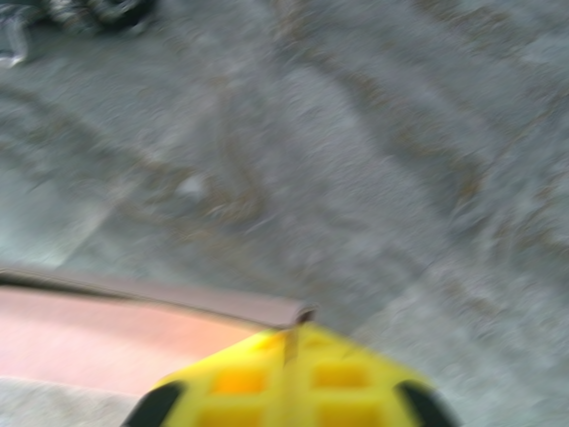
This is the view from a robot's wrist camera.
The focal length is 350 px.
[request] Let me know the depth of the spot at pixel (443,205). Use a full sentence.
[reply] The spot at pixel (443,205) sits 0.239 meters from the camera.
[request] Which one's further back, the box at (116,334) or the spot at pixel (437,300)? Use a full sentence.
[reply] Between the box at (116,334) and the spot at pixel (437,300), the more distant from the lens is the spot at pixel (437,300).
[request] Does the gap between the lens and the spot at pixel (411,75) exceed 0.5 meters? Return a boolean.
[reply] False
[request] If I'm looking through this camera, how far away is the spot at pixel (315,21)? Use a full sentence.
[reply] In this image, the depth of the spot at pixel (315,21) is roughly 0.288 meters.
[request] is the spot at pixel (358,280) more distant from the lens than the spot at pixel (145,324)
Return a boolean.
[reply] True
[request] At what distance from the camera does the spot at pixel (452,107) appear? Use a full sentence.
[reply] The scene depth at the spot at pixel (452,107) is 0.256 meters.
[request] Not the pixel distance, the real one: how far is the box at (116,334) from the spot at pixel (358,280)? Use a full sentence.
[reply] The actual distance between the box at (116,334) and the spot at pixel (358,280) is close to 0.161 meters.
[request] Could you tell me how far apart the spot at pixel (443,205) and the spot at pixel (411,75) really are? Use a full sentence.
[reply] As the crow flies, the spot at pixel (443,205) to the spot at pixel (411,75) is 0.106 meters.
